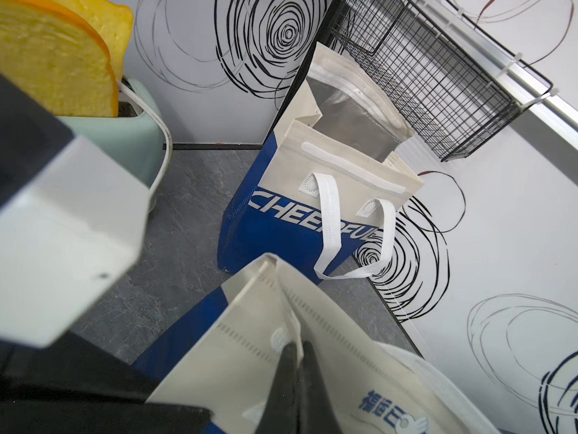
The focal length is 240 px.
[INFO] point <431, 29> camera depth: 40 cm.
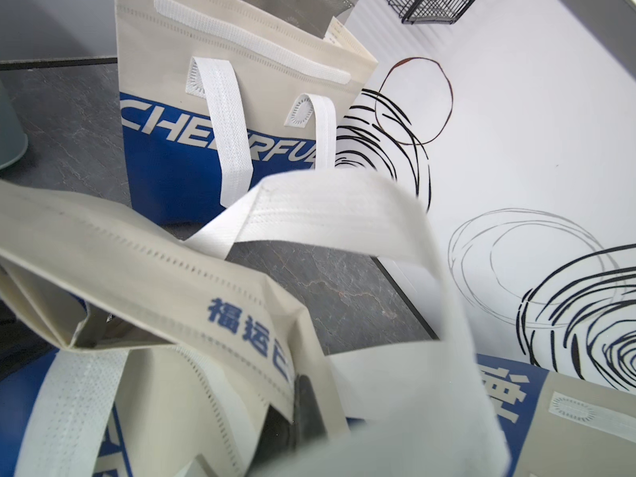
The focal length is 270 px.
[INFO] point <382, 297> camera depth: 52 cm.
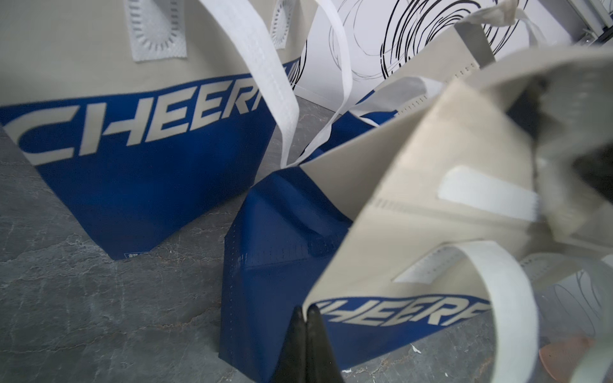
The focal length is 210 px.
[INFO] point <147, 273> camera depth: 22 cm.
